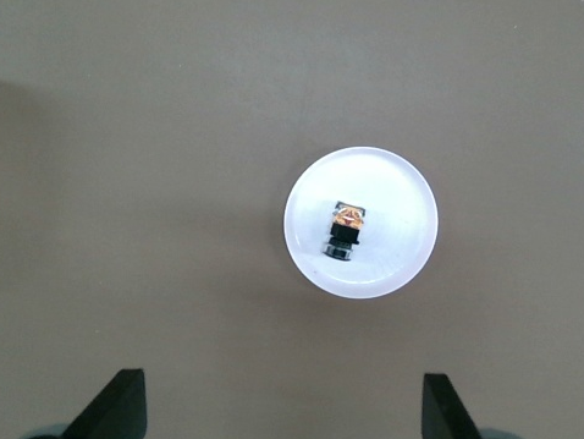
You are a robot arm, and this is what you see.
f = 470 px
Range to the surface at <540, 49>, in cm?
53.9 centimeters or so.
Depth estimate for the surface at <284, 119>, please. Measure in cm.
It's 56.8 centimeters away.
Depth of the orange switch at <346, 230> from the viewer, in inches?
Maybe 21.8 inches.
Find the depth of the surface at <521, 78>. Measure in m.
I'd estimate 0.546 meters.
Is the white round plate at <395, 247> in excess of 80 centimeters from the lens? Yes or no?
no
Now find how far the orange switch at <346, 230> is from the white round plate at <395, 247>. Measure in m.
0.073 meters or so.
